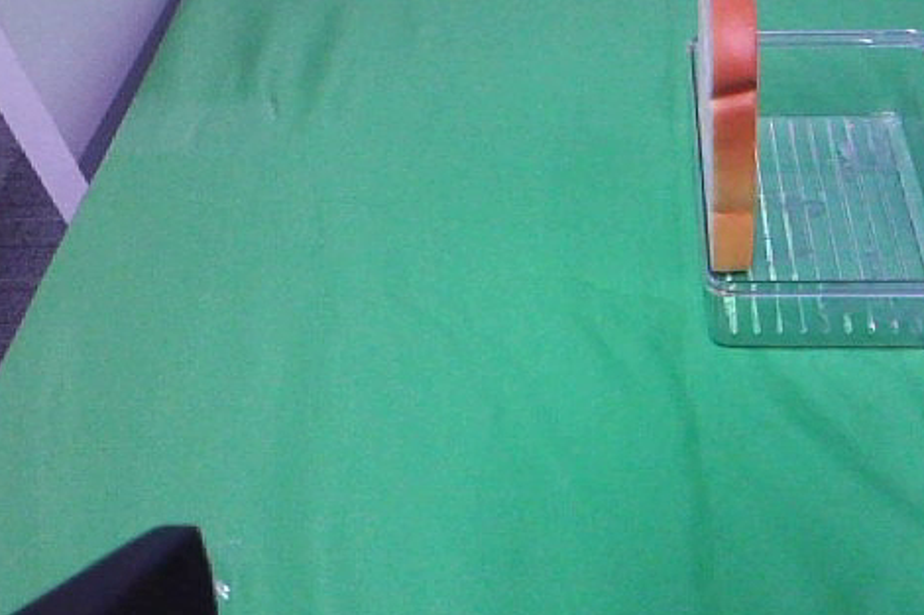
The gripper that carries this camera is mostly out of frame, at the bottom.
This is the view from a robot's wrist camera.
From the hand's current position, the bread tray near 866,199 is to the right.
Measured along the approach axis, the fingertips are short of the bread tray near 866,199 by 0.413 metres.
